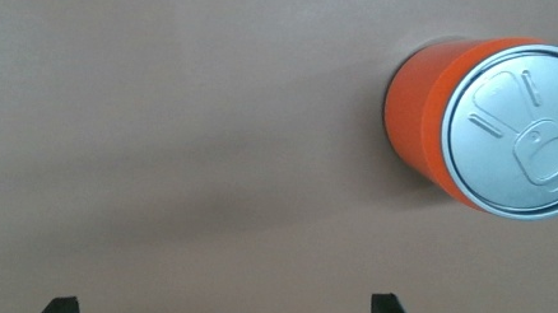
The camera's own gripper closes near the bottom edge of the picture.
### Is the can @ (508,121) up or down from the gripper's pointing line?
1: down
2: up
2

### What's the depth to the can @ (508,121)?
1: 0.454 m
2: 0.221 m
1

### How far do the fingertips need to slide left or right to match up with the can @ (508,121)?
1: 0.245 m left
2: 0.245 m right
2

